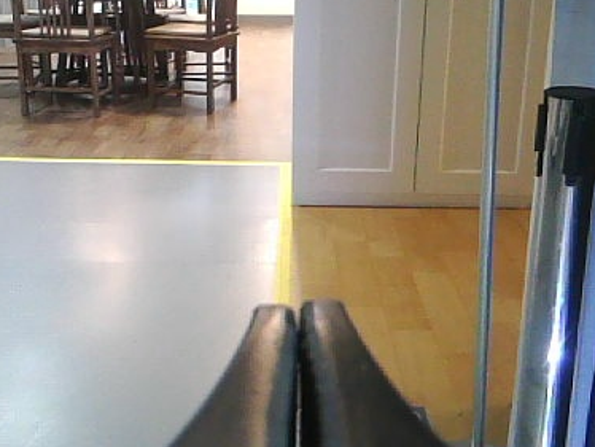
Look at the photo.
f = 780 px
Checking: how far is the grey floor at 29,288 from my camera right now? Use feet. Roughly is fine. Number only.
8
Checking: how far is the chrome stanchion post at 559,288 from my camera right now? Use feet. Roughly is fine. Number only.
3
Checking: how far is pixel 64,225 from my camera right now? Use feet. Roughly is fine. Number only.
9
